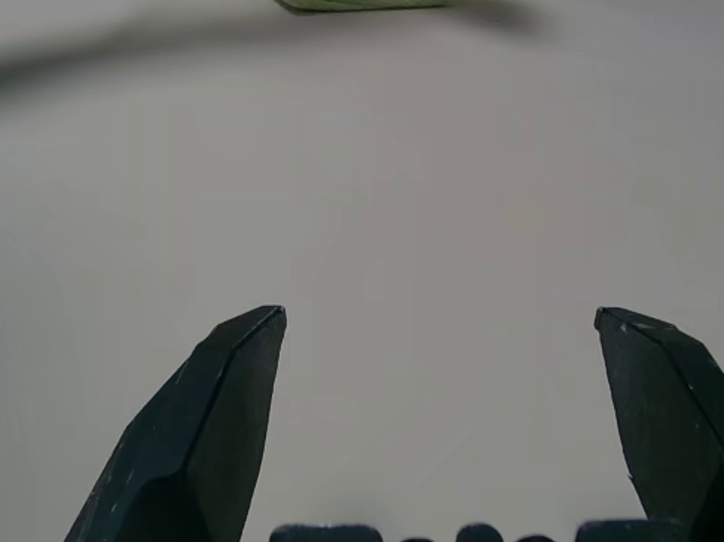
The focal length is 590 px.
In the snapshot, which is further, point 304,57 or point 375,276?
point 304,57

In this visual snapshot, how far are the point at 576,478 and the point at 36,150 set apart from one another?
0.936 ft

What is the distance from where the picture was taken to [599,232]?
27.3 cm

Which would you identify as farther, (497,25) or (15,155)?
(497,25)

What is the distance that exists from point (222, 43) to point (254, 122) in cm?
12.3

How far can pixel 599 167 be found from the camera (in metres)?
0.32

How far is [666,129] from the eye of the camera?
0.36 metres

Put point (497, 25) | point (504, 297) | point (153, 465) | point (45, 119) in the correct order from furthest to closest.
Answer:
point (497, 25)
point (45, 119)
point (504, 297)
point (153, 465)

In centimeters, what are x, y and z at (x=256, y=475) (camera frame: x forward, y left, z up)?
(10.4, 1.9, -3.7)

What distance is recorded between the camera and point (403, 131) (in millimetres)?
331

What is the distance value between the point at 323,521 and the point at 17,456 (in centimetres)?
9.1

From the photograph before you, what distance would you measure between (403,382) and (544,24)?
42.6 cm

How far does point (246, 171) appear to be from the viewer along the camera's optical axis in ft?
0.95

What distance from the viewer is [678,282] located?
0.25 meters

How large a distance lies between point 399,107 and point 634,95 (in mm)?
177

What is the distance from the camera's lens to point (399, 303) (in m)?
0.23

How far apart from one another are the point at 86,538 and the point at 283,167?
0.24 metres

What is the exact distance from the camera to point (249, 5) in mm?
486

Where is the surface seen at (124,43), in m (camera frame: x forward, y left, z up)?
(0.407, 0.164, 0.157)

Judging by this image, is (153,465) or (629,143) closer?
(153,465)

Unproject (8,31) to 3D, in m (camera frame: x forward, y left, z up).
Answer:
(0.408, 0.244, 0.166)

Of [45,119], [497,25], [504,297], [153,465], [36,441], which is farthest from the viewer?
[497,25]

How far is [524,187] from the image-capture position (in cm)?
29.7
